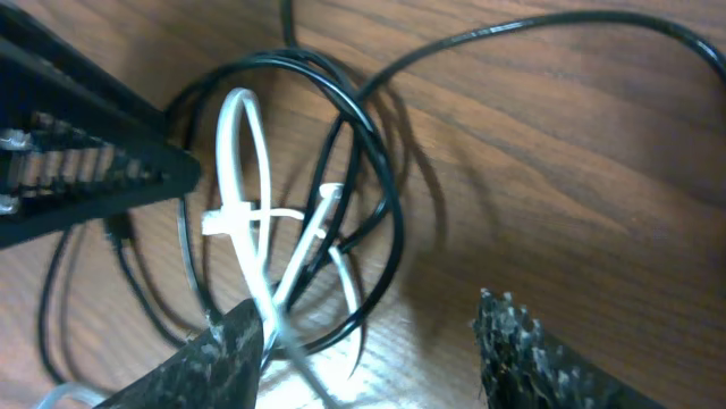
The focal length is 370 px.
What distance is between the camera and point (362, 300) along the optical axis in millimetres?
152

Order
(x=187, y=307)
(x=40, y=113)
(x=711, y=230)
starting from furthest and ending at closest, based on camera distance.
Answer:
(x=187, y=307), (x=711, y=230), (x=40, y=113)

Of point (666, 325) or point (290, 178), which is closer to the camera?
point (666, 325)

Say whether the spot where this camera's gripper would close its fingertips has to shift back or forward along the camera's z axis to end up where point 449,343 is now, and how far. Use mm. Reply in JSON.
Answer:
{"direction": "forward", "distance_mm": 43}

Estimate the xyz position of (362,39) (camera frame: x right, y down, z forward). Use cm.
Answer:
(0.1, -8.2, 18.4)

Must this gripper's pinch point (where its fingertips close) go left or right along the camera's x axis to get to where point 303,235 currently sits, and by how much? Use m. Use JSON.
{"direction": "left", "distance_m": 0.023}

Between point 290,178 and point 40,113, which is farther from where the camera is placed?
point 290,178

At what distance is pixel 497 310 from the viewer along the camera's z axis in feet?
0.267

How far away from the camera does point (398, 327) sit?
14.5 centimetres

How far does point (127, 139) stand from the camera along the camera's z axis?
0.125 metres

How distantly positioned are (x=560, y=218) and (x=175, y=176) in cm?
14.9

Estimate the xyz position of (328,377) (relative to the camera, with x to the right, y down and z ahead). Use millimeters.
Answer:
(-13, 70, 148)

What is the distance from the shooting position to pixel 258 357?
8.7 centimetres

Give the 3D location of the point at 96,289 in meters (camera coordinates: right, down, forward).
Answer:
(-0.140, 0.046, 0.194)

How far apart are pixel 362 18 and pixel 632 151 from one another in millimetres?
135

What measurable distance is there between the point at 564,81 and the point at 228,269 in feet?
0.553

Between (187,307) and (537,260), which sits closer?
(537,260)

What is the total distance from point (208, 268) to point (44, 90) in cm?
10.0

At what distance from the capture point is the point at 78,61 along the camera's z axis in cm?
16.6

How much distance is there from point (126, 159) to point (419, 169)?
0.370ft

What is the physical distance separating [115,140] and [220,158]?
0.213ft

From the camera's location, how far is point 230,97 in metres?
0.195

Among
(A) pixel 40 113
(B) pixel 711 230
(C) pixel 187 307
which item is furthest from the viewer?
(C) pixel 187 307

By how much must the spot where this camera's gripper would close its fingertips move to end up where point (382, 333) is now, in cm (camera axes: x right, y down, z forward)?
(0.9, 1.7, 5.1)

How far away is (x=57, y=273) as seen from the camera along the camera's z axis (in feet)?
0.672

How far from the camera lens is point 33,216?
0.381 ft

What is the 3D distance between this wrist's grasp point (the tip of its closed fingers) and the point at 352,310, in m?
0.056
